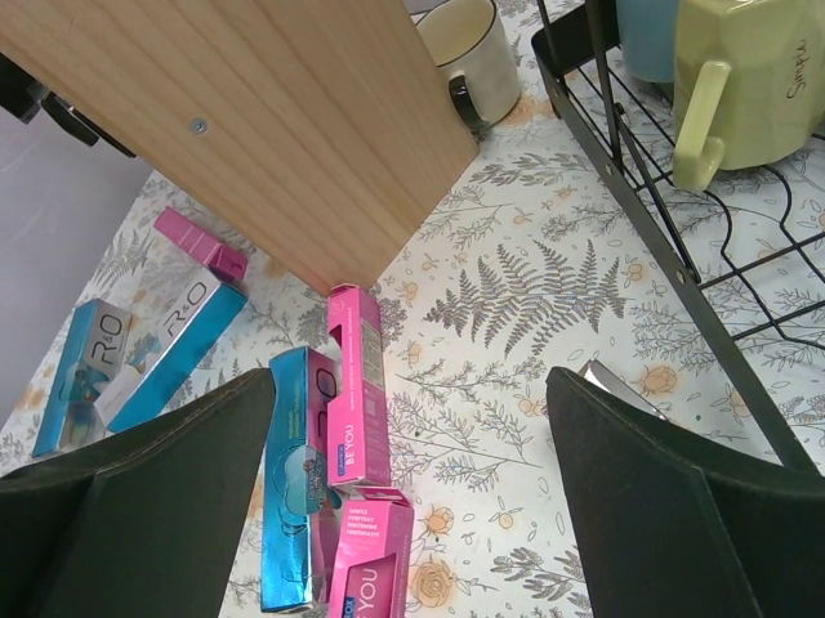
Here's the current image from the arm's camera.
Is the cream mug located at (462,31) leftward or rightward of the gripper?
right

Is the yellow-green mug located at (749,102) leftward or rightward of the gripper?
right

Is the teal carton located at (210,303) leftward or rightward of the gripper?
left

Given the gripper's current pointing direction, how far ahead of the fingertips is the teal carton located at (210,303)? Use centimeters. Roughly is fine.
26

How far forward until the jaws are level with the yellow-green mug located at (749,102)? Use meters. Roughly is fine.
0.19

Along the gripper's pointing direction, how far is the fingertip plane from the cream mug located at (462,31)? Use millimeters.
386

